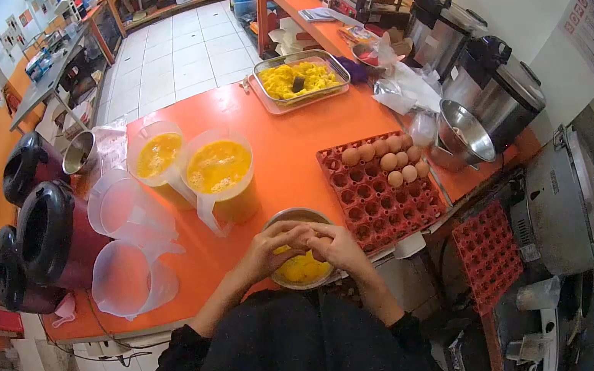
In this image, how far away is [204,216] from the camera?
359 mm

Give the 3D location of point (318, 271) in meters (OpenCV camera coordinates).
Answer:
(0.049, 0.190, 0.497)

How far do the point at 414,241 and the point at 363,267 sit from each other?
1.009ft

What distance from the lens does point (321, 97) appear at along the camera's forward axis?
2.412 ft

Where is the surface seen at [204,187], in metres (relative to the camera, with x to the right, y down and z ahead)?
(-0.162, 0.002, 0.392)

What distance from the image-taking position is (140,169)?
39.0cm

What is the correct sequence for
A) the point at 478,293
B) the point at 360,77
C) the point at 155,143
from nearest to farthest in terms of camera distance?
the point at 155,143 → the point at 478,293 → the point at 360,77

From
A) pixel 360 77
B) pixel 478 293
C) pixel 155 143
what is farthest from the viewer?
pixel 360 77

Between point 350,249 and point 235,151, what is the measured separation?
0.271 metres

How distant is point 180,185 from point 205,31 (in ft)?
9.745

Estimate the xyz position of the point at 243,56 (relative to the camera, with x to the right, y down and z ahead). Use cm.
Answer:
(-53.2, -130.7, 208.5)

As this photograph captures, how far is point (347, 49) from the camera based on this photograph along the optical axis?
3.076 feet

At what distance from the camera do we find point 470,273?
1.666ft

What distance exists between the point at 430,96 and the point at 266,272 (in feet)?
2.638

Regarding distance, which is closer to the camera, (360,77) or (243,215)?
(243,215)

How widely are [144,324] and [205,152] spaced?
0.474m

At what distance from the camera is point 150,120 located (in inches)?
36.31

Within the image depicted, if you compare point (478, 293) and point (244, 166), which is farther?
point (478, 293)

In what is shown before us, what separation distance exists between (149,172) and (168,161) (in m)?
0.046

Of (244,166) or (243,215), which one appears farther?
(243,215)

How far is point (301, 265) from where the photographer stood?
50.5 cm

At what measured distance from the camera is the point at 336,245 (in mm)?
387

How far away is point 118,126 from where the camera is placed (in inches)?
25.23
